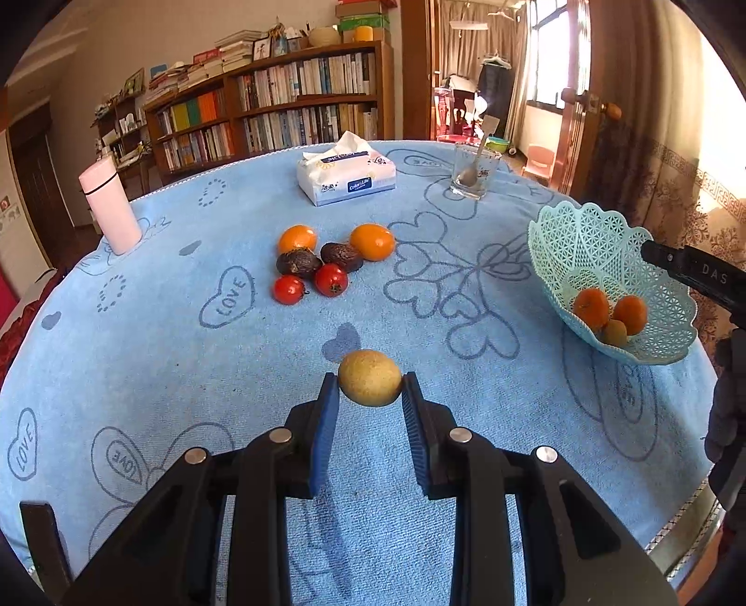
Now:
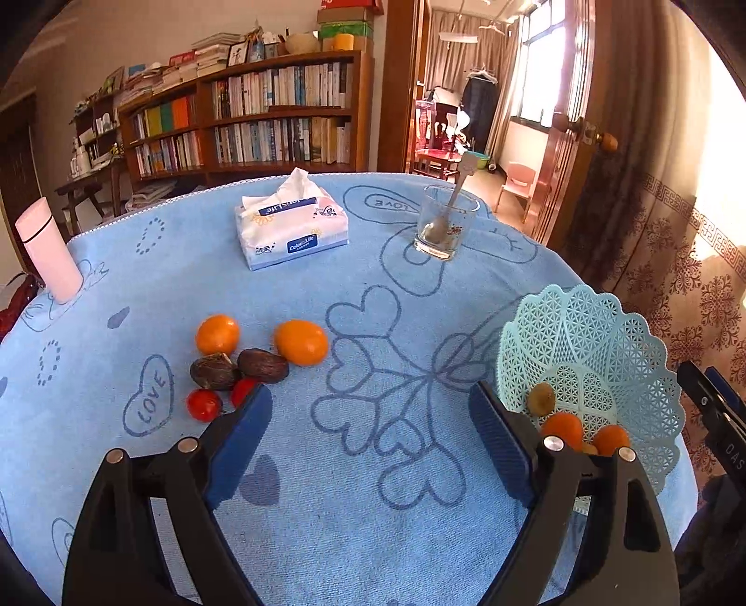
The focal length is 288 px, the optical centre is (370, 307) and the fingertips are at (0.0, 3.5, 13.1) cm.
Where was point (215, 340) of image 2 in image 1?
[298, 241]
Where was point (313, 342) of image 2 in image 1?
[382, 239]
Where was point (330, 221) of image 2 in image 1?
[382, 167]
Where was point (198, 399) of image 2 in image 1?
[285, 281]
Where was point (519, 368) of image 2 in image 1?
[547, 262]
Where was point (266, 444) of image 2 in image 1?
[347, 314]
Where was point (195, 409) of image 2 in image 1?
[279, 292]
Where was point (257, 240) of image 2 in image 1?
[323, 180]
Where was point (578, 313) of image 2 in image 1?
[590, 227]
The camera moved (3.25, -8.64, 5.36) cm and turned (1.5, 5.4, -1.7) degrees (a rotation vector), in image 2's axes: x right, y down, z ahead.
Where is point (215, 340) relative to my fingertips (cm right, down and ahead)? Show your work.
In image 1: (298, 241)
Lens distortion: too large to triangulate
Estimated depth: about 20.7 cm
Right of the camera: about -12.5 cm
Down from the camera: about 2.6 cm
Offset = (right, down, depth) - fingertips = (-12.5, 2.6, 20.7) - (0.0, 3.5, 13.1) = (-12.5, -0.9, 7.6) cm
Between the fingers? no
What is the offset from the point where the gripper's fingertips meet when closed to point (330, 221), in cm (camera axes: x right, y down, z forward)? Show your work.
In image 1: (382, 167)
Lens distortion: too large to triangulate
Estimated depth: about 32.0 cm
Right of the camera: about -4.5 cm
Down from the camera: about -10.0 cm
Offset = (right, down, depth) - fingertips = (-4.5, -10.0, 32.0) - (0.0, 3.5, 13.1) = (-4.5, -13.5, 18.9) cm
Between the fingers? no
